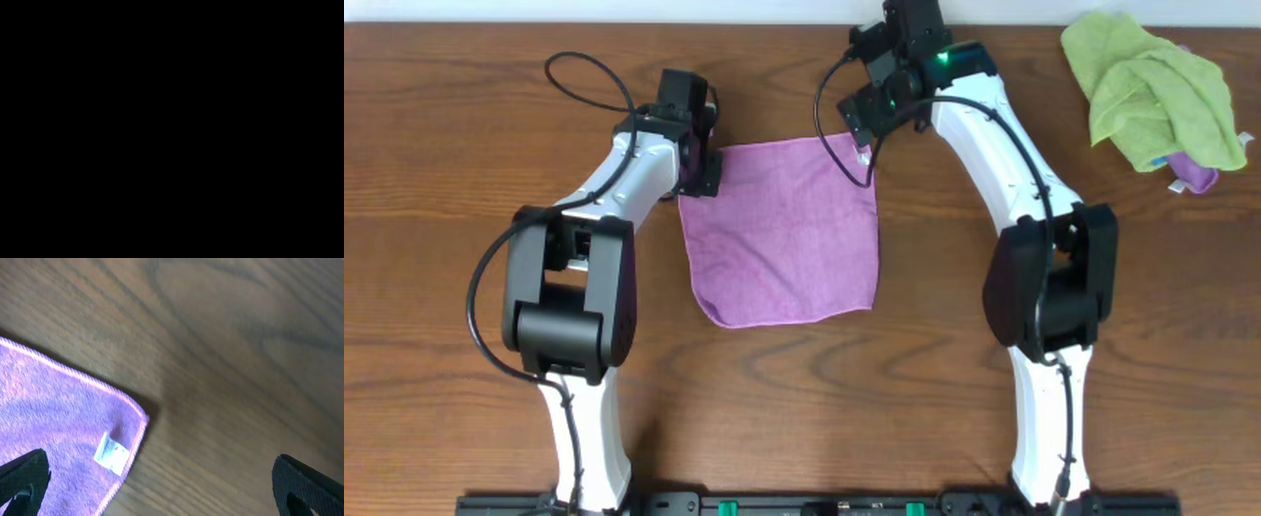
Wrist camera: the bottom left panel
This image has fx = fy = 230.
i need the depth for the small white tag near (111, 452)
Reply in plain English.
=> 19 cm.
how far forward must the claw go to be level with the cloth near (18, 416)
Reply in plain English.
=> That'd be 8 cm.
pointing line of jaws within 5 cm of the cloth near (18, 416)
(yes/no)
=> No
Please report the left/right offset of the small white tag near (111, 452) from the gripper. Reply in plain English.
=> Maybe 4 cm left.
